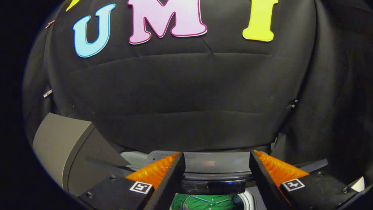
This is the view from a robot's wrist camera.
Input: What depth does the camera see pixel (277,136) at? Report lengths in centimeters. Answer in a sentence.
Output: Measured from the camera, pixel (277,136) is 91.4 centimeters away.
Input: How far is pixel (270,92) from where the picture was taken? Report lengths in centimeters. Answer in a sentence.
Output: Relative to the camera, pixel (270,92) sits at a depth of 63.4 centimeters.
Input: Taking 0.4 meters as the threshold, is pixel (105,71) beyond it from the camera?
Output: yes
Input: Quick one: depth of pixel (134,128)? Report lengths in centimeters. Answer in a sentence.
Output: The distance from the camera to pixel (134,128) is 88.3 centimeters.
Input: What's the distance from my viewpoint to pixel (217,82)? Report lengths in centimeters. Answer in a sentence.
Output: Pixel (217,82) is at a depth of 62.6 centimeters.
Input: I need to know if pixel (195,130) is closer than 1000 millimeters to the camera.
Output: yes
